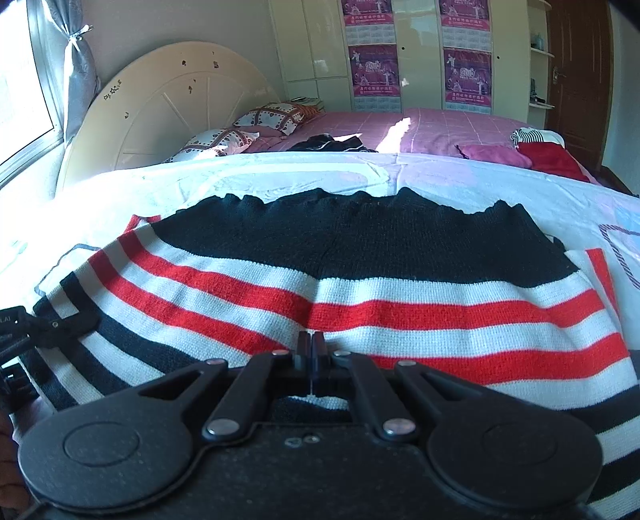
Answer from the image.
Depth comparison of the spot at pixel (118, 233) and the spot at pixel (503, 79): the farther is the spot at pixel (503, 79).
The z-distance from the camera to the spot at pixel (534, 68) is 1.65 m.
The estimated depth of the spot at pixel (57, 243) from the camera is 0.36 m.
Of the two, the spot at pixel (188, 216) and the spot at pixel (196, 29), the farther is the spot at pixel (196, 29).
